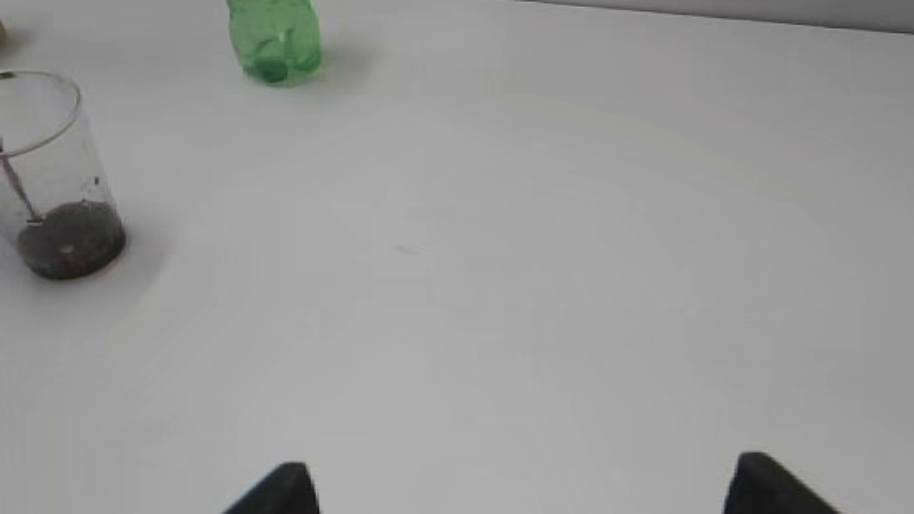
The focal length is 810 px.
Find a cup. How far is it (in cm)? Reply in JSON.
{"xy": [54, 175], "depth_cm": 39.2}
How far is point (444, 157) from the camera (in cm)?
51.8
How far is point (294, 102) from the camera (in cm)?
55.2
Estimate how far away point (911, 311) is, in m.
0.44
